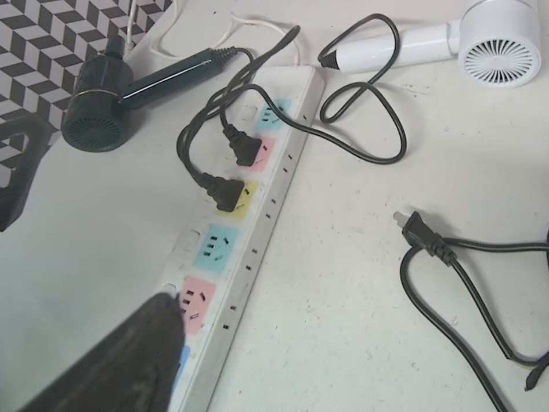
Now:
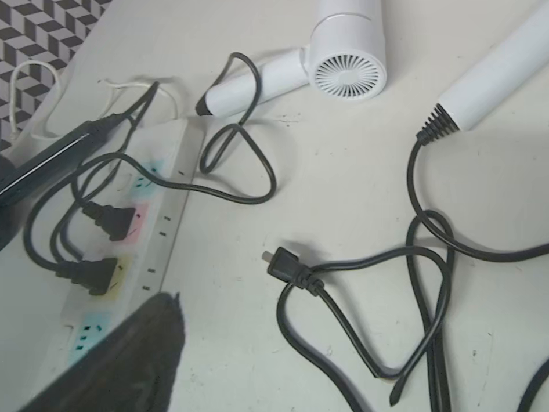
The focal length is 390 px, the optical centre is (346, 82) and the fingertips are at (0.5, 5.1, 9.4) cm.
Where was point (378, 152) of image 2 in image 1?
[516, 143]
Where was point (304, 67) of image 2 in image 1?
[449, 42]
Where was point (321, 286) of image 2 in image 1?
[454, 258]
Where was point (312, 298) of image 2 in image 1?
[443, 267]
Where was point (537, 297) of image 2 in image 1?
out of view
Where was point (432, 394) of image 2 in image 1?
out of view
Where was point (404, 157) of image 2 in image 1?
out of view
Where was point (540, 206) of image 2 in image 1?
out of view
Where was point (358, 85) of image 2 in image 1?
[507, 73]
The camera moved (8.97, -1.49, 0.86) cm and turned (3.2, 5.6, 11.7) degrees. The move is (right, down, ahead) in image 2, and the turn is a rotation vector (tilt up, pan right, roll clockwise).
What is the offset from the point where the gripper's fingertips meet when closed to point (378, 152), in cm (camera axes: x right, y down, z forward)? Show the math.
Same point in image 1: (516, 143)
Lens distortion: small
Corrected for the turn = (516, 143) rotated by (-3.2, -5.6, -11.7) degrees = (484, 132)
Disparity in x = 484 - 378 = 106 px
Pixels from centre = 484 - 346 = 138 px
Depth = (focal length × move right - pixels from centre × move ahead) / disparity = (390 × 8.97 - 138 × 0.86) / 106 = (3498.3 - 118.68) / 106 = 3379.62 / 106 = 31.9 cm
Right of the camera ≈ 2.6 cm
Down from the camera ≈ 5.4 cm
From the fingertips = (right, down, depth) - fingertips = (2.6, 5.4, 31.9) - (0.5, 5.1, 9.4) = (2.1, 0.3, 22.5) cm
If I closed now, would that point be between the fingertips? no
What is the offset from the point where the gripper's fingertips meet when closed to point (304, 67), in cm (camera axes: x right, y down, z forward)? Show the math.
Same point in image 1: (449, 42)
Lens distortion: small
Corrected for the turn = (449, 42) rotated by (-3.2, -5.6, -11.7) degrees = (401, 49)
Disparity in x = 401 - 304 = 97 px
Pixels from centre = 401 - 346 = 55 px
Depth = (focal length × move right - pixels from centre × move ahead) / disparity = (390 × 8.97 - 55 × 0.86) / 97 = (3498.3 - 47.3) / 97 = 3451 / 97 = 35.6 cm
Right of the camera = (x - centre x) × depth / focal length = (304 - 346) × 35.6 / 390 = -3.8 cm
Down from the camera = (y - centre y) × depth / focal length = (67 - 82) × 35.6 / 390 = -1.4 cm
From the fingertips = (right, down, depth) - fingertips = (-3.8, -1.4, 35.6) - (0.5, 5.1, 9.4) = (-4.3, -6.5, 26.2) cm
If I closed now, would that point be between the fingertips? no
